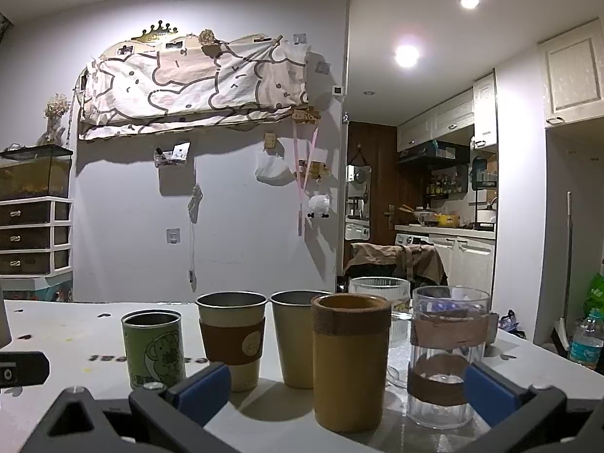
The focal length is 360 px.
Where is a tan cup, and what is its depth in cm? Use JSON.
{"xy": [349, 323], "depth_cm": 28.8}
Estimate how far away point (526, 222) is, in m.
1.747
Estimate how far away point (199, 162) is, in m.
1.236
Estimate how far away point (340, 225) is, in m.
1.428
